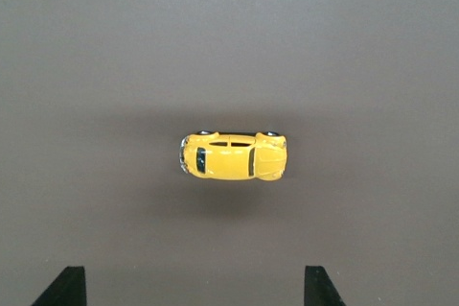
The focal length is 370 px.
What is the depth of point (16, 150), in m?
0.40
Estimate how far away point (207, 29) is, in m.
0.37
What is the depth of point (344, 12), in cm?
36.0
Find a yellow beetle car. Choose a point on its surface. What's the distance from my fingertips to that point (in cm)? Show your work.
Where the fingertips would meet: at (196, 272), depth ≈ 16.4 cm
Yellow beetle car: at (211, 155), depth ≈ 36.5 cm
Ahead = object depth - fingertip depth = 36.5 - 16.4 = 20.1 cm
Right of the fingertips ≈ 0.2 cm
Down from the fingertips ≈ -3.9 cm
Distance = √(ahead² + right² + down²) = √(20.1² + 0.2² + (-3.9)²) = 20.5 cm
